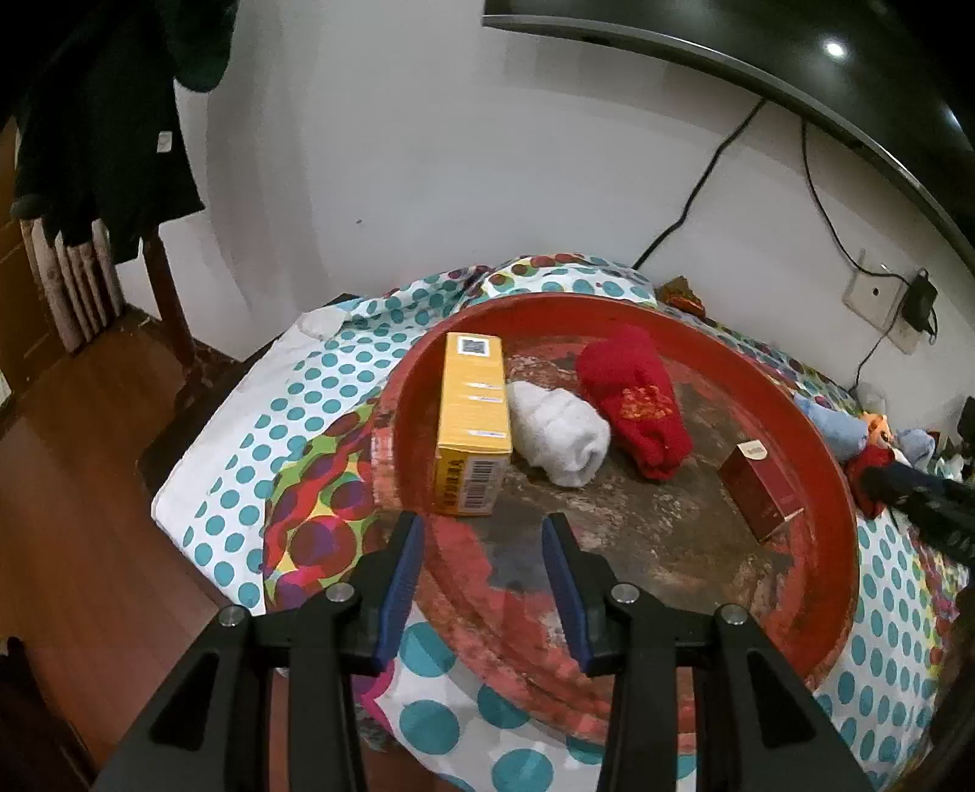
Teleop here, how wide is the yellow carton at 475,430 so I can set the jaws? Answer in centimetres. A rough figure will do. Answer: Roughly 3 centimetres.
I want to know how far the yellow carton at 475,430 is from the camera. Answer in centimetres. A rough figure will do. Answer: Roughly 16 centimetres from the viewpoint.
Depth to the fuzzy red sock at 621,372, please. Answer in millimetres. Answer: Somewhere near 222 millimetres.
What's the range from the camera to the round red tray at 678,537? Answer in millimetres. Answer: Maybe 185 millimetres.
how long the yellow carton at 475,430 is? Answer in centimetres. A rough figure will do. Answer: I'd guess 10 centimetres.
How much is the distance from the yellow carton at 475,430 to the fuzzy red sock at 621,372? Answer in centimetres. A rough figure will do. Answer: About 12 centimetres apart.
